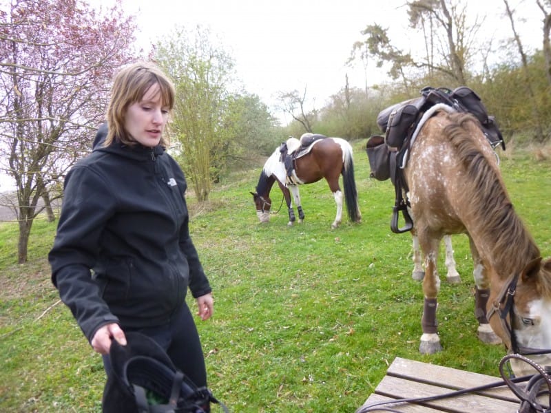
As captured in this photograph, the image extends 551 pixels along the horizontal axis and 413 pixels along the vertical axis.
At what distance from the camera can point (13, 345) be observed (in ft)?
13.8

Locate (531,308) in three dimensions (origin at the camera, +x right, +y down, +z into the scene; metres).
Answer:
(1.29, 0.52, 1.73)

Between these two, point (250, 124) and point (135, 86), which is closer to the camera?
point (135, 86)

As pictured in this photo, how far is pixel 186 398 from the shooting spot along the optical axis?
117cm

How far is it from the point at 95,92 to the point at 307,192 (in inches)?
280

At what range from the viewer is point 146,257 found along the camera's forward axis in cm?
136

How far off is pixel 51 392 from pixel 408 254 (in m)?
4.71

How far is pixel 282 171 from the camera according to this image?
8352 mm

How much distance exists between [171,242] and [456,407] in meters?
1.49

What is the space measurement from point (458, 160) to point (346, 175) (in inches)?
185

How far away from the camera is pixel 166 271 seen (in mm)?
1408

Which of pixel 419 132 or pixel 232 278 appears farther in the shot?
pixel 232 278

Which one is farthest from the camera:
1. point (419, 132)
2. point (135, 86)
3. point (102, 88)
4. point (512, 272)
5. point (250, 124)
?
point (250, 124)

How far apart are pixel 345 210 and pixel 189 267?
7.07 m

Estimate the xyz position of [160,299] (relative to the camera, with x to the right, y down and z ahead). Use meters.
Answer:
(-0.47, 0.37, 1.38)

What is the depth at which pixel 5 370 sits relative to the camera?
3.61 metres

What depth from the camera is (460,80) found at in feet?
42.2

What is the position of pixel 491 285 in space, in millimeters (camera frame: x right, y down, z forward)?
(1282, 468, 2031)

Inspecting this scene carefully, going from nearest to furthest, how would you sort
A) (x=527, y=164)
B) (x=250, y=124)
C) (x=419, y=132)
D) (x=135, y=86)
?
(x=135, y=86) → (x=419, y=132) → (x=527, y=164) → (x=250, y=124)

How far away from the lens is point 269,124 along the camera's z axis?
2183 centimetres

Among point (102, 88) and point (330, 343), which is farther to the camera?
point (102, 88)

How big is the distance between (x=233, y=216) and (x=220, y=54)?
690 centimetres

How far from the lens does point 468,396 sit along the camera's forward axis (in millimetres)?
1624
